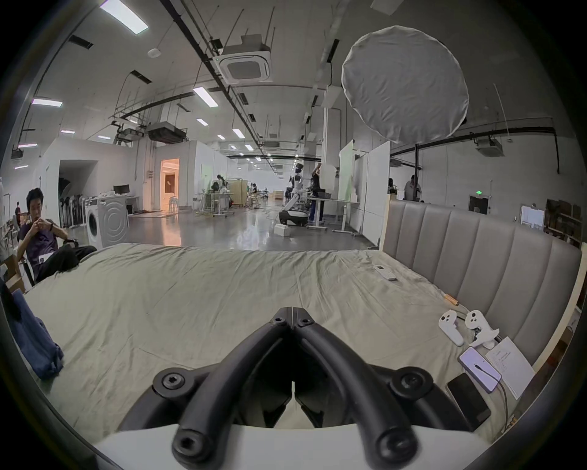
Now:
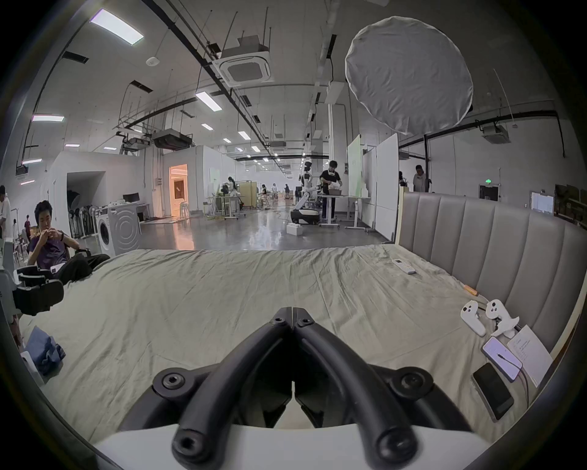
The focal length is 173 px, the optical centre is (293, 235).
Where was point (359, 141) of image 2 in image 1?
[352, 146]
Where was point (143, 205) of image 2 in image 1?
[132, 197]
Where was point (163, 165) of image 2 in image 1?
[155, 158]
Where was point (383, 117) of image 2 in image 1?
[375, 125]
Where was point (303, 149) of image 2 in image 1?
[296, 151]
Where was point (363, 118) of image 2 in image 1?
[357, 124]
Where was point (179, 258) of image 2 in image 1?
[164, 254]
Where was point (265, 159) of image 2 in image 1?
[258, 158]
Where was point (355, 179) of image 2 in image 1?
[345, 183]
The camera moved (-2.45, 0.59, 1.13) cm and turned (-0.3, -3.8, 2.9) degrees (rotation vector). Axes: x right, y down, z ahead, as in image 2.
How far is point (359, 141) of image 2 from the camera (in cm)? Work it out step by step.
Match in image 1: (352, 146)
Lens distortion: too large to triangulate
Estimated depth: about 334.3 cm
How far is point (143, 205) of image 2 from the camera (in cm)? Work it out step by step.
Match in image 1: (132, 197)
Lens distortion: too large to triangulate
Estimated depth: about 512.3 cm
